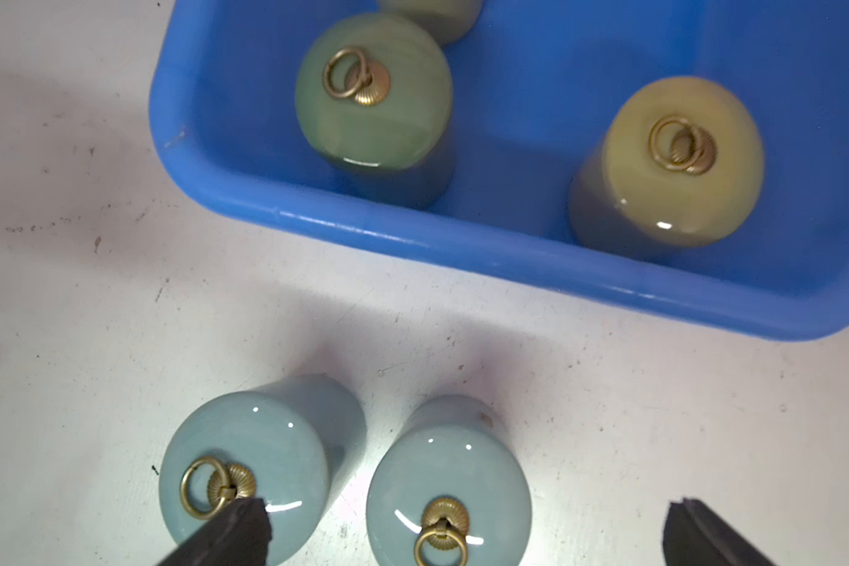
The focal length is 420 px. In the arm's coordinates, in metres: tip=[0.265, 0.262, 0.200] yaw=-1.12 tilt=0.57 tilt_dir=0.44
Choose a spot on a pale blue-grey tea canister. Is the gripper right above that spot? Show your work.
Pale blue-grey tea canister: pixel (451, 496)
Spot straight below the gripper: (474, 427)
Gap right in the image ≈ -0.011 m
Gap up in the image ≈ -0.027 m
Image right, in the arm's axes = (cos(yaw), sin(yaw)) = (cos(-1.12), sin(-1.12)) = (0.436, -0.900)
Image up, in the arm's axes = (-sin(yaw), cos(yaw)) = (0.900, 0.436)
Move = gap right * image right + gap up * image up = -0.011 * (0.436, -0.900) + (-0.027) * (0.900, 0.436) = (-0.029, -0.002) m
Goal = tip + move = (0.265, 0.262) + (-0.029, -0.002) = (0.236, 0.260) m
Length of the move = sqrt((-0.029)^2 + (-0.002)^2) = 0.029 m
Lined up (within 0.02 m)? 0.029 >= 0.02, so no
